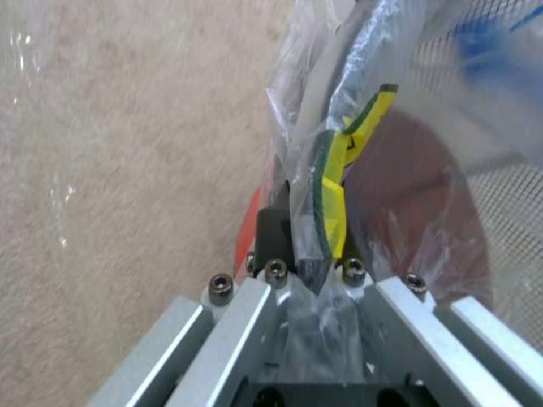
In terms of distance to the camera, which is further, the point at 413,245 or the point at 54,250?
the point at 54,250

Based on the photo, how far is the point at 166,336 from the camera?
74 millimetres

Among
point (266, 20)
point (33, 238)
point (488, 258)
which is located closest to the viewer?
point (488, 258)

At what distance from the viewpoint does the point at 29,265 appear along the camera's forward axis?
12.20 inches

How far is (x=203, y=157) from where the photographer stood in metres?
0.383

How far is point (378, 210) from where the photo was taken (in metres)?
0.219

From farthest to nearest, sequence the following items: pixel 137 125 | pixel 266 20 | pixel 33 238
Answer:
pixel 266 20, pixel 137 125, pixel 33 238

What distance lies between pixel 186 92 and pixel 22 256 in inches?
9.62

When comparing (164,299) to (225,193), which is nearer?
(164,299)

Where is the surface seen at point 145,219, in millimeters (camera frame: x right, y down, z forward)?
(-160, 15, 350)

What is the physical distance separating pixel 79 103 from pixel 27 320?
203 millimetres

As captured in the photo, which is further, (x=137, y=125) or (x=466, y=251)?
(x=137, y=125)

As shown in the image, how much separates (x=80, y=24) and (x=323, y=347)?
0.462 metres

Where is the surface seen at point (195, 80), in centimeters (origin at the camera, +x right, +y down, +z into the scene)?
(-11.1, -13.5, 40.4)

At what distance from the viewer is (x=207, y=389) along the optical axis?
0.197 ft

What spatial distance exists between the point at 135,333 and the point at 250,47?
343 millimetres

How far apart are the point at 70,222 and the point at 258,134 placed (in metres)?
0.253

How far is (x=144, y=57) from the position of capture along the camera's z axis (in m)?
0.393

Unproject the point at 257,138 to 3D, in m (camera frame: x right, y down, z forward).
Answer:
(-0.021, -0.072, 0.410)

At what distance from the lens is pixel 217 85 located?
0.411 m

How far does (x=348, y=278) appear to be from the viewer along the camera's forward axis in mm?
95

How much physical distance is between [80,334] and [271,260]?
31.5cm

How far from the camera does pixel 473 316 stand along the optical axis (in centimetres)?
7.5
